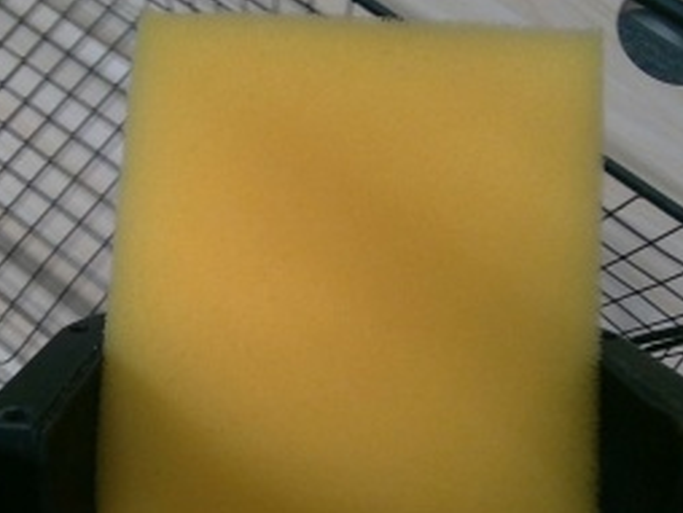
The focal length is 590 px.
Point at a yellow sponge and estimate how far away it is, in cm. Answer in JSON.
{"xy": [348, 457], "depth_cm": 6.9}
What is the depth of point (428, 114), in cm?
7.2
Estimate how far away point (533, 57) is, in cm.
7.2
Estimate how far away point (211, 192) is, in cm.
7.2
